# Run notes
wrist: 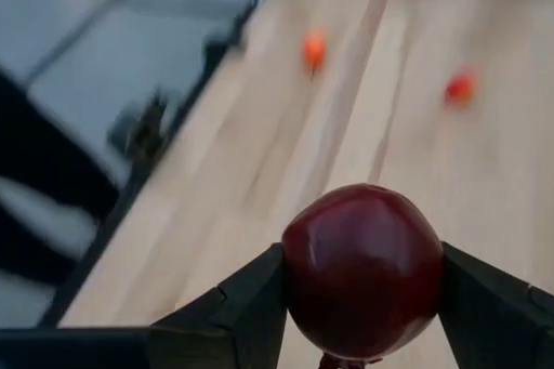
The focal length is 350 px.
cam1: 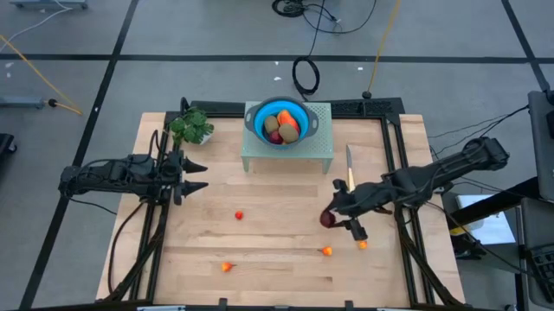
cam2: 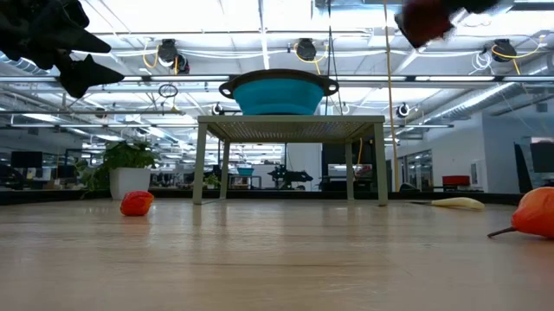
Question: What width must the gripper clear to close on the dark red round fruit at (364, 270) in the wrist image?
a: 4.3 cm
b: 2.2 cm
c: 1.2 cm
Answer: a

